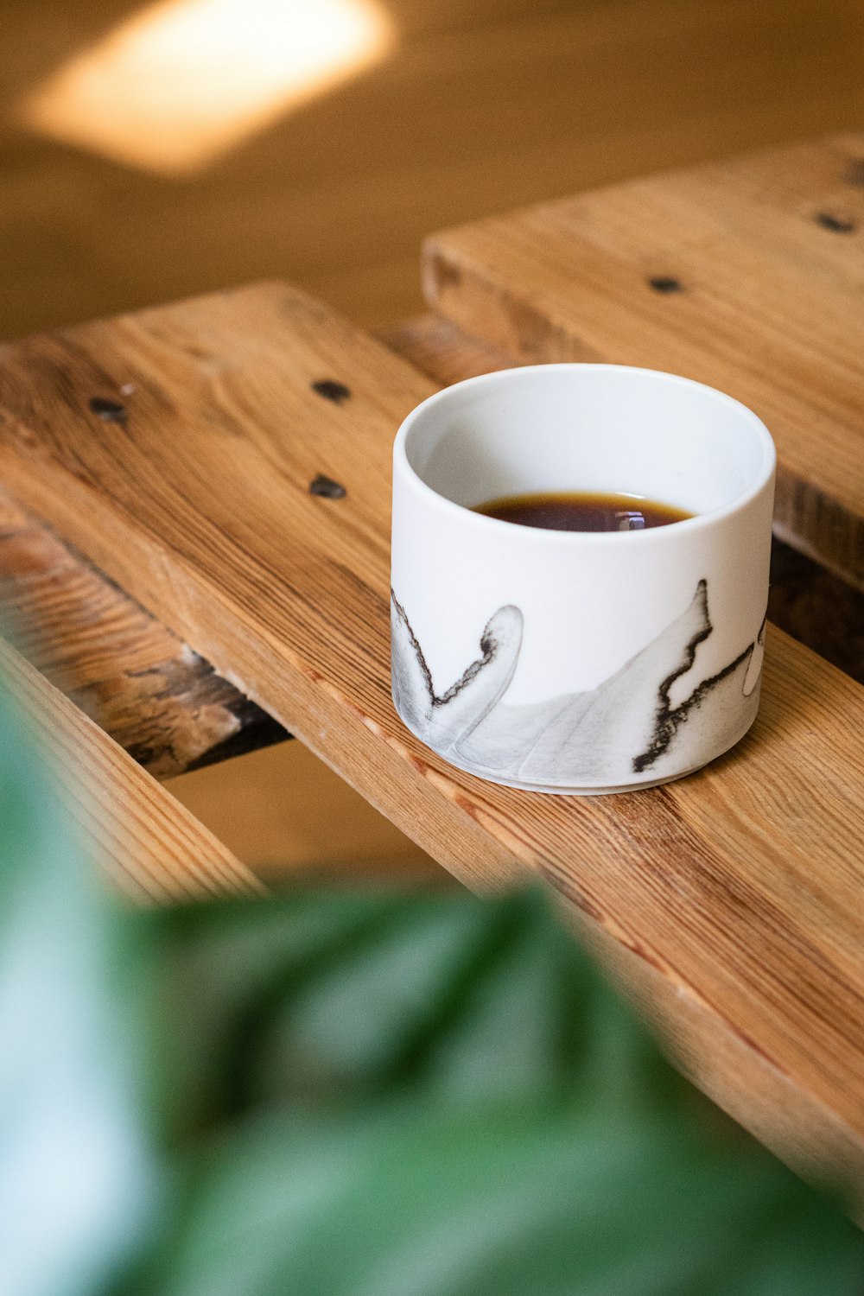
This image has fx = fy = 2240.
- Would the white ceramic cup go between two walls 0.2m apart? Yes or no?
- Yes.
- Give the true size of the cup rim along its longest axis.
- ~0.080m.
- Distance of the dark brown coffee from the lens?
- ~0.543m.
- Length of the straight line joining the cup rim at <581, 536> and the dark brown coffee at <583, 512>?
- ~0.080m.
